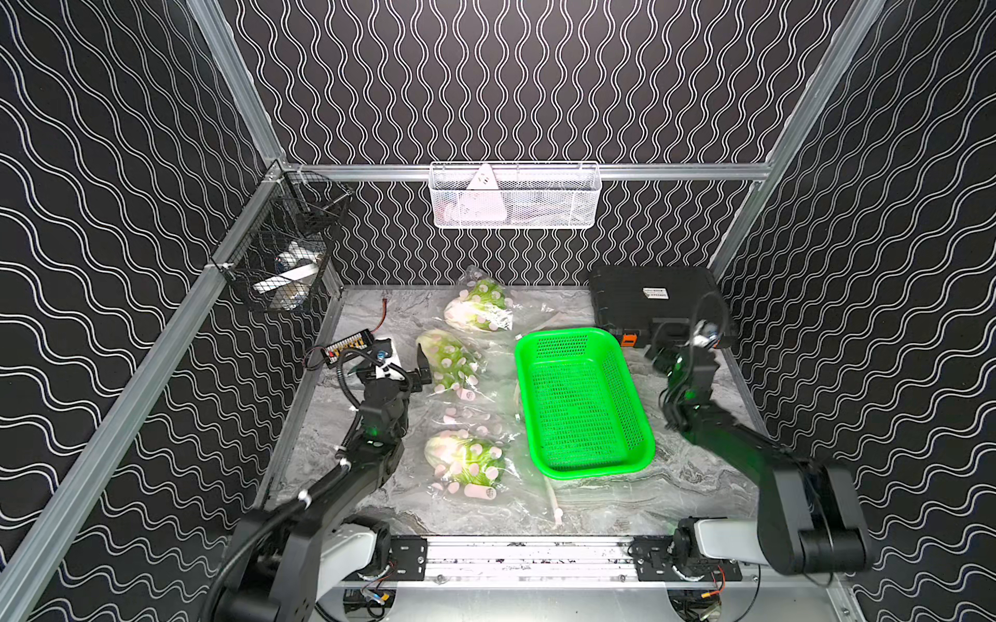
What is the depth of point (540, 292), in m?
1.228
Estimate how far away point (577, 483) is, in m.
0.855
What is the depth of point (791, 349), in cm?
88.3
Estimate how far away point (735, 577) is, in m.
0.732
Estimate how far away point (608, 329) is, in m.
1.024
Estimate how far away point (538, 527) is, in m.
0.800
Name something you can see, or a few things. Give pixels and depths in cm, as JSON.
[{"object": "aluminium base rail", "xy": [601, 557], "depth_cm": 76.8}]
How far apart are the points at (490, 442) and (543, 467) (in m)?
0.119
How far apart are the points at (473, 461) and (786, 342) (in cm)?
77.9
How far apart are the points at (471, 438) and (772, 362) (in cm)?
76.2
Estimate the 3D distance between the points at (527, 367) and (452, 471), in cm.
34.6
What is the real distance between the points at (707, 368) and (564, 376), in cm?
41.2
